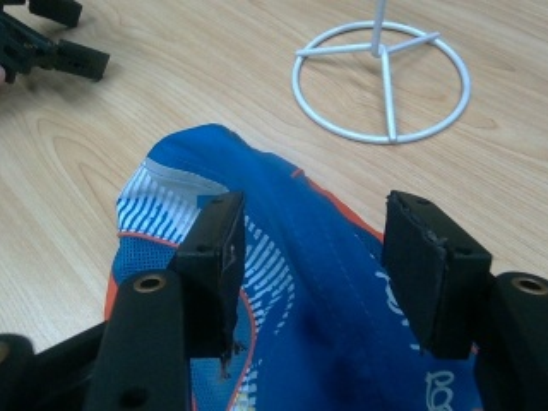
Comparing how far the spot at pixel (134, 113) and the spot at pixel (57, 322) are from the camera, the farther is the spot at pixel (134, 113).
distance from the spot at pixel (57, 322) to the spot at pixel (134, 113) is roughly 0.17m
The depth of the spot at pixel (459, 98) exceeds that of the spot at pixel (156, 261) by 0.10m.
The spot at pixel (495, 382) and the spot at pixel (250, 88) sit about 0.28m from each other.
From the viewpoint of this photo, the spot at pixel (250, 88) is 0.31m away.
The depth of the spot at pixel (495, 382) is 0.06m.
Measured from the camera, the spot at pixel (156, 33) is 0.35m away.
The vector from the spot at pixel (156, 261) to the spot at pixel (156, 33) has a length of 0.26m.
